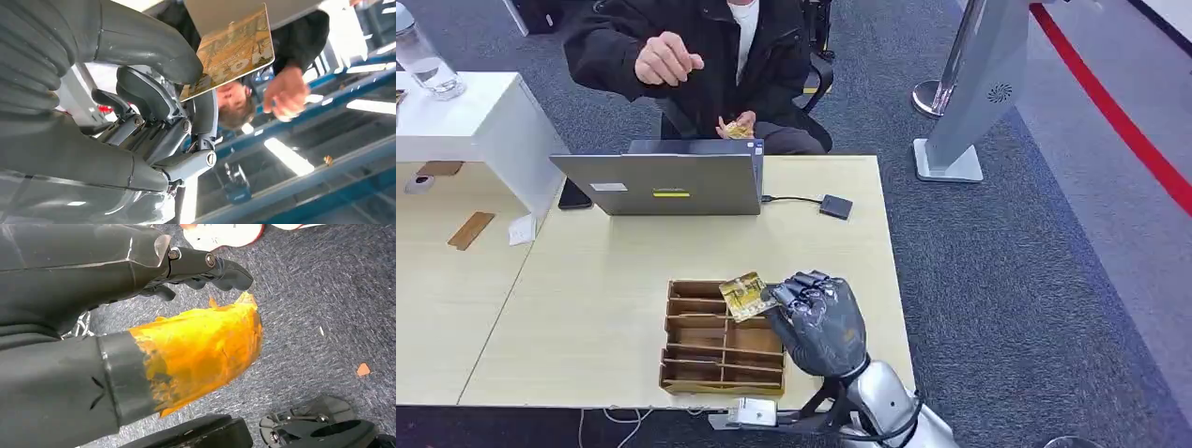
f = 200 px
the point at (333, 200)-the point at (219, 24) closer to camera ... point at (219, 24)
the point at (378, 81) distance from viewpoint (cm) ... 383
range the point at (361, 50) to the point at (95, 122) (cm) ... 624
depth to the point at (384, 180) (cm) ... 201
